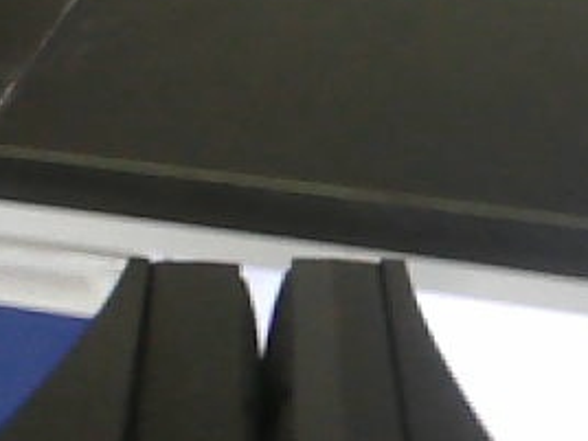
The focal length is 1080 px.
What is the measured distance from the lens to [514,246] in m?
0.331

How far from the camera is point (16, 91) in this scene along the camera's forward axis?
0.384m

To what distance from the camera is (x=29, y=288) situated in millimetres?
401

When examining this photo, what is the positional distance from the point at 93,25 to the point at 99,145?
7.3cm

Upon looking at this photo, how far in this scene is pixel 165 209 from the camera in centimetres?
35.9

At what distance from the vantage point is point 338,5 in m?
0.409

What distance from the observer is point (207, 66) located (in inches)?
15.27

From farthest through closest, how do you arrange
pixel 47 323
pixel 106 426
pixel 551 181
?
pixel 47 323, pixel 551 181, pixel 106 426

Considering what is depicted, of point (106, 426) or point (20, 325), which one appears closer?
point (106, 426)

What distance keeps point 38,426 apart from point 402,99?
0.954 ft

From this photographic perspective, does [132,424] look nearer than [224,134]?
Yes

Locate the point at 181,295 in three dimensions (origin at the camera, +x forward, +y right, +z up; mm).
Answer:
(111, -11, -7)

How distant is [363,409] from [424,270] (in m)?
0.255

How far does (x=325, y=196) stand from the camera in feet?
1.107

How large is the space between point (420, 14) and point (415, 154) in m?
0.080

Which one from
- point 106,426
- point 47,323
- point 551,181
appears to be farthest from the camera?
point 47,323

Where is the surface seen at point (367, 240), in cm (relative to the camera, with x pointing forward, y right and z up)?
(34.5, 2.3, -0.6)

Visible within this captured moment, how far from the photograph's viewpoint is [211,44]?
39.7cm

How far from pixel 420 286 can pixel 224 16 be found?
0.133 m

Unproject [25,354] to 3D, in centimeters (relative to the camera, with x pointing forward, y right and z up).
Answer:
(43.8, -10.6, -5.2)

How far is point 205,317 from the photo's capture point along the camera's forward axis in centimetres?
10.7
